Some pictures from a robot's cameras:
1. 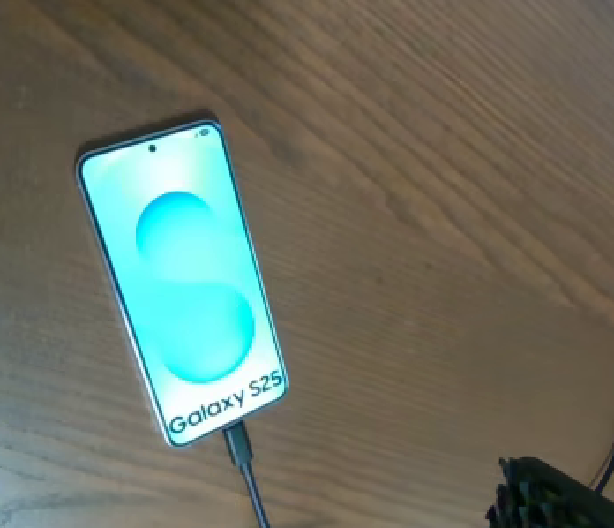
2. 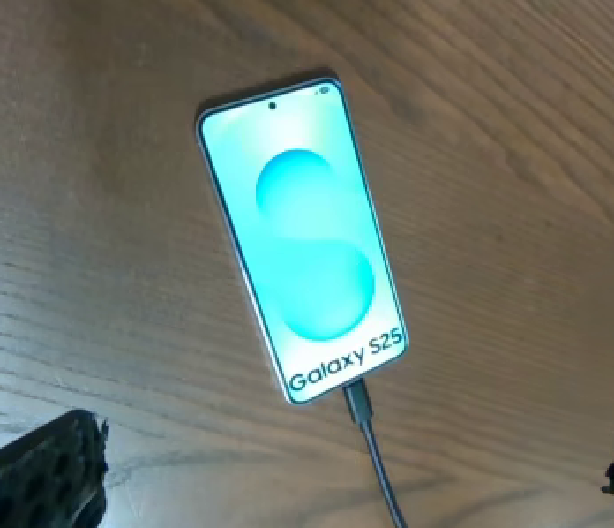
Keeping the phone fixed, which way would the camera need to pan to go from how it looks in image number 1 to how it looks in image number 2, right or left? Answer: left
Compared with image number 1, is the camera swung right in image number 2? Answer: no
